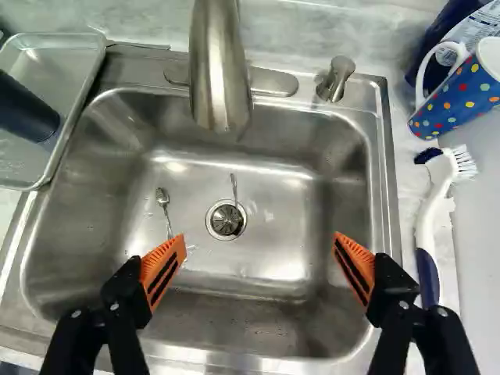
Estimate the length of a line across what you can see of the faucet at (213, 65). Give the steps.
Real span ≈ 4.4 cm
Edge pixels: (189, 67), (246, 64)
Span in the image = √((246 - 189)² + (67 - 64)²) = 57 px
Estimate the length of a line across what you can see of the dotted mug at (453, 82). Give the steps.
Real span ≈ 12.1 cm
Edge pixels: (453, 42), (453, 128)
Span in the image = 128 - 42 = 86 px
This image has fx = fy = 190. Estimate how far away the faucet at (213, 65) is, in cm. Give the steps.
Depth = focal length · real span / span in the image = 190 · 4.4 / 57 = 14.7 cm
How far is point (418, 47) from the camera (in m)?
0.339
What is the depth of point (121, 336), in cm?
8.9
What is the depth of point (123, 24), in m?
0.356
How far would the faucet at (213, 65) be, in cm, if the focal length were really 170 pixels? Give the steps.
Depth = focal length · real span / span in the image = 170 · 4.4 / 57 = 13.1 cm
